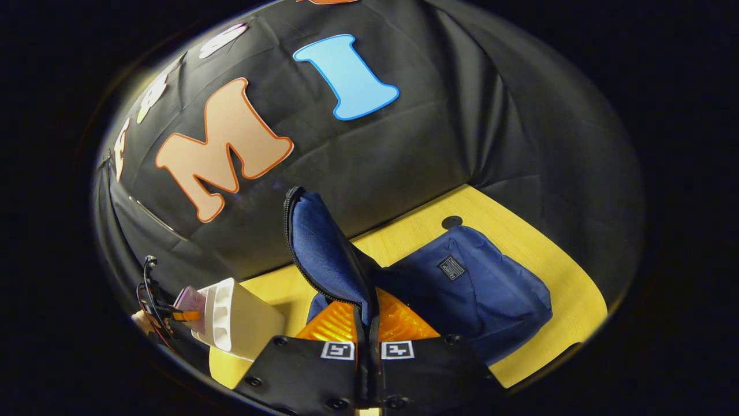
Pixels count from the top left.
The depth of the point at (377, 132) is 38.5 cm.
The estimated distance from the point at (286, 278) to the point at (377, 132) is 58.1 cm.
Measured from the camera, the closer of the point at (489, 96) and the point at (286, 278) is the point at (489, 96).
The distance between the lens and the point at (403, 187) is 47.6 cm.
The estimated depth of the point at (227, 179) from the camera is 35.6 cm.
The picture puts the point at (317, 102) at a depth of 32.5 cm.
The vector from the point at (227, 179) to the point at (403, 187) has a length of 46.4 cm.
